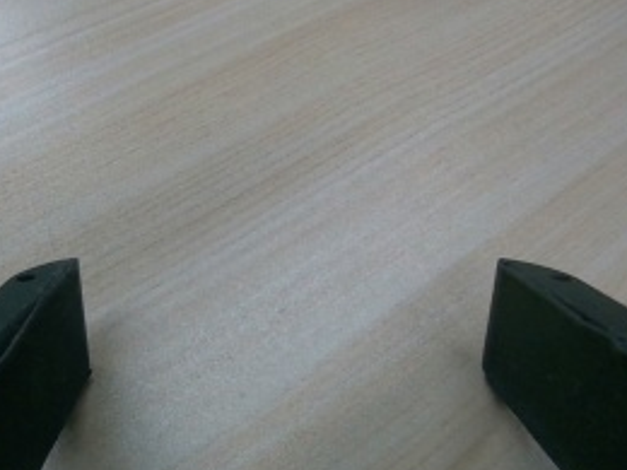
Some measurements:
[request] What depth does the camera see the point at 579,121 at? Roughly is fine. Write numbers in words.
[reply] Fifteen centimetres
[request] From the camera, how far is the point at 333,391? Roughly is fine. Write numbers in words.
[reply] Ten centimetres
[request] What is the depth value of the point at 34,145? Roughly is fine. Write numbers in words.
[reply] Twelve centimetres
[request] Looking at this photo, what's the depth of the point at 51,316? Roughly is fine. Write numbers in words.
[reply] Seven centimetres
[request] From the camera, how far is the point at 162,348? Roughly is fine. Write numbers in words.
[reply] Ten centimetres
[request] What's the depth to the point at 220,83? Roughly is fine. Write numbers in words.
[reply] Fourteen centimetres
